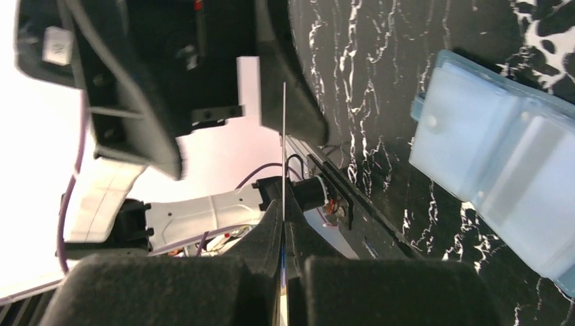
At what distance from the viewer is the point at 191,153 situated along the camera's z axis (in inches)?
31.59

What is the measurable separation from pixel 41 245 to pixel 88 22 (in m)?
0.895

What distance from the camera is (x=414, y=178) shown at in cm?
31.4

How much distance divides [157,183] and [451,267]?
0.863 metres

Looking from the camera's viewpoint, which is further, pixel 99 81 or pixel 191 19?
pixel 191 19

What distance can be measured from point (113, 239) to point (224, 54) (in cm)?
36.8

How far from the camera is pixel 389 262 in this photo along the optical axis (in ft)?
0.108

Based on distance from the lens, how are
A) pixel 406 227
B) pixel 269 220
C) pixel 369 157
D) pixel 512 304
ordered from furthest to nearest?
pixel 369 157, pixel 406 227, pixel 512 304, pixel 269 220

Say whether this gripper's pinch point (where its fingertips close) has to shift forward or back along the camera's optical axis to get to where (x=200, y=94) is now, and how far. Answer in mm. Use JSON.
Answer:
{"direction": "forward", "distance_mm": 50}

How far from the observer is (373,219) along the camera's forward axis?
0.445m

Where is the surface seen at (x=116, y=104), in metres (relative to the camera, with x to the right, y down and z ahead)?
(-0.093, -0.034, 0.159)

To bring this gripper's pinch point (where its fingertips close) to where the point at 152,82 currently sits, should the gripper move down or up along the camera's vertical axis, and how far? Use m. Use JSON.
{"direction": "up", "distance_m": 0.058}

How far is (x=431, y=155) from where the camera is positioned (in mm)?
252

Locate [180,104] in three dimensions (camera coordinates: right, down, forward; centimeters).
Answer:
(-7.0, -4.0, 19.0)

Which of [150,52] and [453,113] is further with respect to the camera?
[453,113]

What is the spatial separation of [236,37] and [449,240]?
26.6cm

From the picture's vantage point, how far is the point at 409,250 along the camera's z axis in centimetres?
36.6

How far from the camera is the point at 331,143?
1.707ft

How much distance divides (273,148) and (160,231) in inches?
18.90

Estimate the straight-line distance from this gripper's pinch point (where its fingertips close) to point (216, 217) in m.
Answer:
0.374

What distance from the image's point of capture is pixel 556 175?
167 millimetres

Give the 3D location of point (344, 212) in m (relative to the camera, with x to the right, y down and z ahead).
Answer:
(0.102, 0.085, 0.533)

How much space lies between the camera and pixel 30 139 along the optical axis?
661mm

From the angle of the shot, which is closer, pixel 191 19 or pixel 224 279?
pixel 224 279

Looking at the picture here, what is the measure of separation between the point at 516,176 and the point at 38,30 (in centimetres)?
32.8

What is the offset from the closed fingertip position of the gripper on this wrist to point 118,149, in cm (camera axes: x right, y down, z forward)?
(-9.1, -2.8, 1.1)

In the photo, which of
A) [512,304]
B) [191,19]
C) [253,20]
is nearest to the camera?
[191,19]
